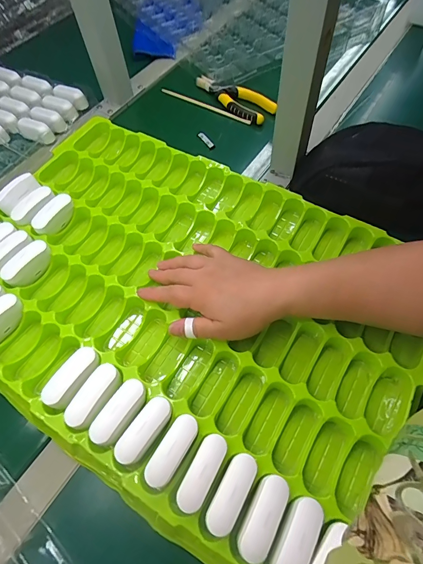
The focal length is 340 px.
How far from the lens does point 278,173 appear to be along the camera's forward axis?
1.663ft

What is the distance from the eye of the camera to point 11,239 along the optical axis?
1.422ft

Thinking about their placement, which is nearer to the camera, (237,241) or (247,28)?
(237,241)

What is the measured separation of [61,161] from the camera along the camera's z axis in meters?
0.523

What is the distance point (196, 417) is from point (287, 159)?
363 mm

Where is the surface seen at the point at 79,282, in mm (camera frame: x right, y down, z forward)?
(-168, 1, 435)

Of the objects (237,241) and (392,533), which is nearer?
(392,533)

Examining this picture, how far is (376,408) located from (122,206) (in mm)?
416

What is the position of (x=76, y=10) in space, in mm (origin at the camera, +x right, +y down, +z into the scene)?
(-195, -390, 491)

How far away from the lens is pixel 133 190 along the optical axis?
49.3 centimetres

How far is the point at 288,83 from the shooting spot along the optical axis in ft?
1.324

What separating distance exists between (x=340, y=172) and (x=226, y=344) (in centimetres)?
25.9

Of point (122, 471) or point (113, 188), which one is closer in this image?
point (122, 471)

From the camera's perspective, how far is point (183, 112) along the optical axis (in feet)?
2.047

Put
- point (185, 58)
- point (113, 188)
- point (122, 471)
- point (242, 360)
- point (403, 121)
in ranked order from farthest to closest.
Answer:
1. point (403, 121)
2. point (185, 58)
3. point (113, 188)
4. point (242, 360)
5. point (122, 471)

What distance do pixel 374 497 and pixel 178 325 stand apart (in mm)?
224

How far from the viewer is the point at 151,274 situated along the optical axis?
424mm

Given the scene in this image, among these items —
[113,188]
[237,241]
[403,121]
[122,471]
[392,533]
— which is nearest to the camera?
[392,533]

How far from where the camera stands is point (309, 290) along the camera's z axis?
32.8cm

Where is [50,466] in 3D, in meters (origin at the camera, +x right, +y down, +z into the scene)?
(-0.165, 0.189, 0.350)

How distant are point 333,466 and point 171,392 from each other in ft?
0.582

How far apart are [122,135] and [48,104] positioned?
14.2 centimetres

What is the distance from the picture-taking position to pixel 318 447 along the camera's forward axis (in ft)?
1.105
